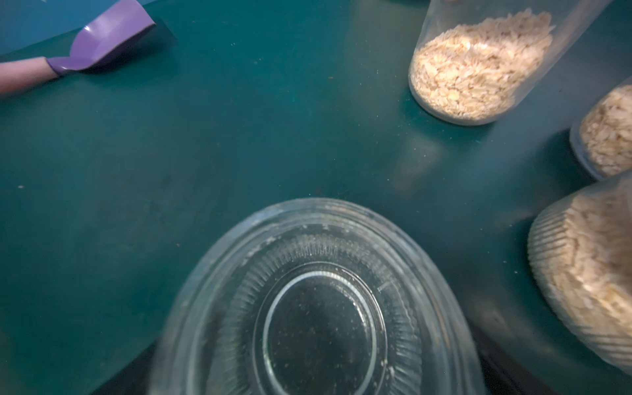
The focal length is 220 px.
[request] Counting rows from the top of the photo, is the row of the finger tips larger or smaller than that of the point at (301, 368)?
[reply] The row number is smaller for the finger tips.
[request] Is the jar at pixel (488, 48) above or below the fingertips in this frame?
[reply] The jar at pixel (488, 48) appears above the fingertips in the frame.
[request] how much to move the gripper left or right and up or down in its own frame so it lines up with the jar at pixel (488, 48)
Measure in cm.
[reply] It's 9.7cm right and 9.6cm up in the gripper's frame.
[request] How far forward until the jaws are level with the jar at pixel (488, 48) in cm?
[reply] That'd be 8.3cm.
